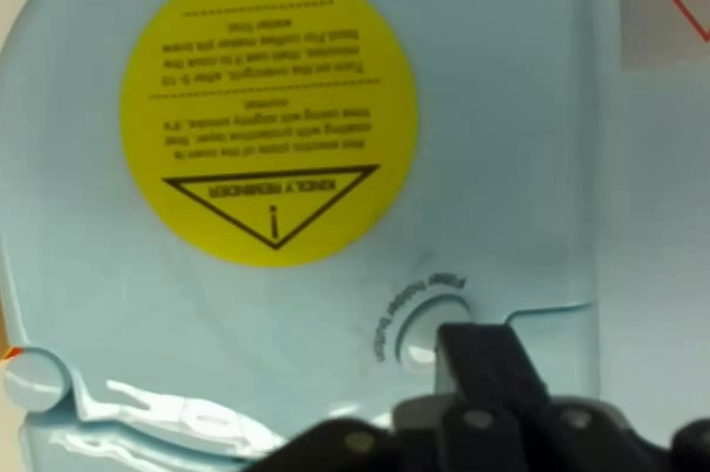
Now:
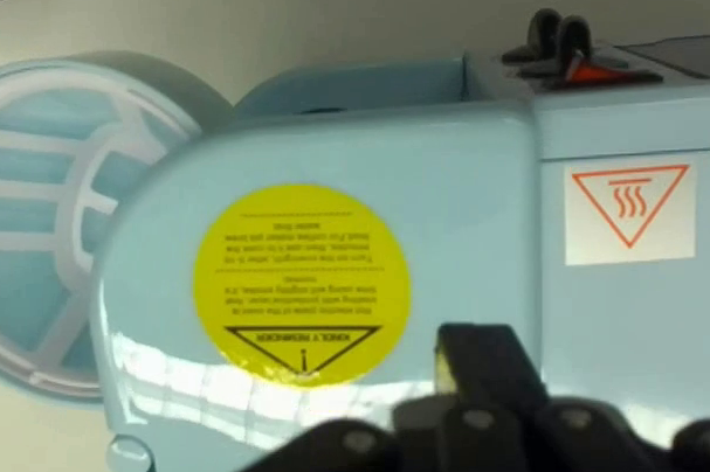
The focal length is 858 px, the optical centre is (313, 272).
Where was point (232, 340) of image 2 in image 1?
[174, 198]
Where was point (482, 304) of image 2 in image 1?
[516, 132]
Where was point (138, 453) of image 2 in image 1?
[50, 376]
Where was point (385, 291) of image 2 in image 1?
[382, 114]
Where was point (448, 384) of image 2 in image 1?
on the gripper
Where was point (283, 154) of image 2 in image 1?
out of view
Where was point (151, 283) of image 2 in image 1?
[62, 121]
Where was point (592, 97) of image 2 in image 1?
out of view
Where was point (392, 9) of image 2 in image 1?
out of view
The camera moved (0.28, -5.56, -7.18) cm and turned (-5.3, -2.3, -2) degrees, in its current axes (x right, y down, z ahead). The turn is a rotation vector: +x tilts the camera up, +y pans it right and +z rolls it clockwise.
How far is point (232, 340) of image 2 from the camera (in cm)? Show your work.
In image 1: (174, 198)
Lens distortion: small
Without the rotation = (174, 198) rotated by (5.3, 2.3, 2) degrees = (212, 114)
Disparity in y = 114 - 340 = -226 px
Pixels from centre = 114 - 272 = -158 px
Depth = (focal length × move down - pixels from centre × move ahead) / disparity = (858 × (-5.56) - (-158) × (-7.18)) / (-226) = (-4770.48 - 1134.44) / (-226) = -5904.92 / (-226) = 26.1 cm
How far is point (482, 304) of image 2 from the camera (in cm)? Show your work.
In image 1: (516, 132)
Lens distortion: small
Without the rotation = (516, 132) rotated by (5.3, 2.3, 2) degrees = (563, 55)
Disparity in y = 55 - 304 = -249 px
Pixels from centre = 55 - 272 = -217 px
Depth = (focal length × move down - pixels from centre × move ahead) / disparity = (858 × (-5.56) - (-217) × (-7.18)) / (-249) = (-4770.48 - 1558.06) / (-249) = -6328.54 / (-249) = 25.4 cm
